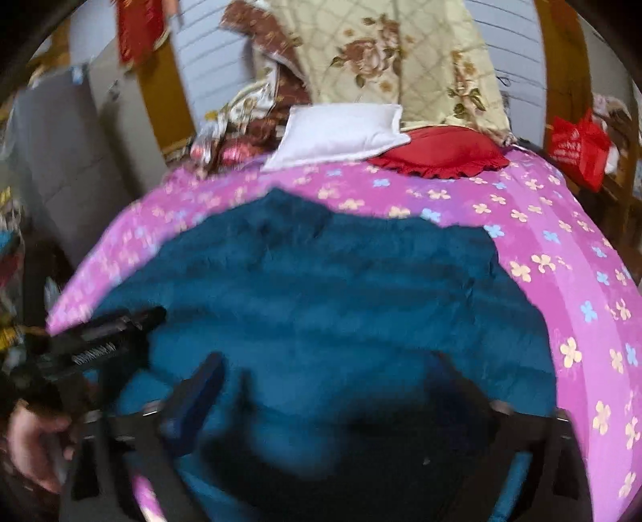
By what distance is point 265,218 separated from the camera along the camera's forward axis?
22.5cm

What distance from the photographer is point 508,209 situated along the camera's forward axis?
14.31 inches

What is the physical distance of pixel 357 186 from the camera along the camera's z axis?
48.1 centimetres

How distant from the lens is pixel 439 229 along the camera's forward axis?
0.224m

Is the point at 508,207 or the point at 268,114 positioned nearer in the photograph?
the point at 508,207

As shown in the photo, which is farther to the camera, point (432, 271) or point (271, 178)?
point (271, 178)

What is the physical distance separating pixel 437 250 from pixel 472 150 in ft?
1.747

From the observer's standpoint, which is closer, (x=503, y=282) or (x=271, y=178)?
(x=503, y=282)

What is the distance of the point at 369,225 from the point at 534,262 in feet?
0.867

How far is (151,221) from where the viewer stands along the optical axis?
586 mm

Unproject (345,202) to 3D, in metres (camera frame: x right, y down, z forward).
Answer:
(0.042, -0.150, 0.437)

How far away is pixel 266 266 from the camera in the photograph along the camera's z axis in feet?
0.639

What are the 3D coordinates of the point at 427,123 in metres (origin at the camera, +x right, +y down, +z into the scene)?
(0.407, -0.625, 0.750)

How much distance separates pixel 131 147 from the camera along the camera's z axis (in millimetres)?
1119

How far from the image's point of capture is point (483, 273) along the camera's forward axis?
0.584 ft

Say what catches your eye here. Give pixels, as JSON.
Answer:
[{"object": "grey cabinet", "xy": [52, 153]}]

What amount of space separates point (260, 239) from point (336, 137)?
0.565 m

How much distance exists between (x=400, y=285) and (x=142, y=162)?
186.1cm
